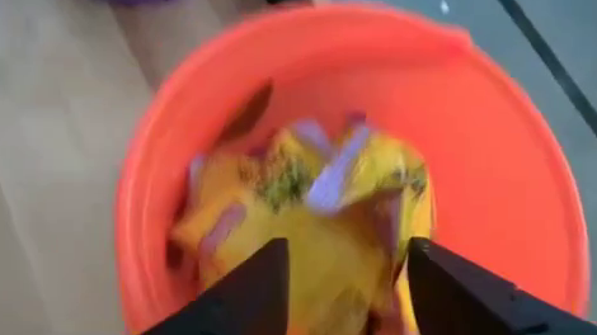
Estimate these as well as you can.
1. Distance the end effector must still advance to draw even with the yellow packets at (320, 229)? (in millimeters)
~25 mm
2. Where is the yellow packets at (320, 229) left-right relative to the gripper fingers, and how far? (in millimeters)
left: 9 mm
